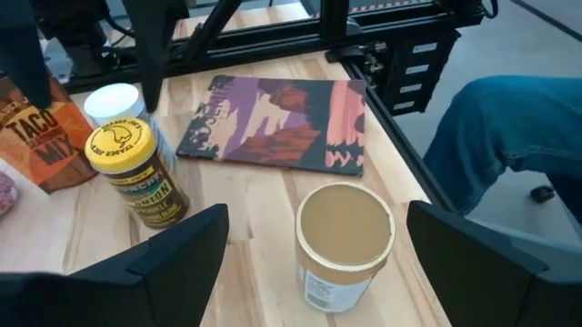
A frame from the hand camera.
### Turn the image a quarter turn counterclockwise. Which of the tan-lidded jar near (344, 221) or the yellow lid would then be further left?
the yellow lid

### Judging by the camera image, is 'the gripper is not to the left of the yellow lid' false or true?
true

### Approaching the tan-lidded jar to sweep it over to the yellow lid: come at it from the right or left, in camera terms?
right

### If the photo were read like a map with north at the top, which of the tan-lidded jar or the yellow lid would be further north?
the yellow lid

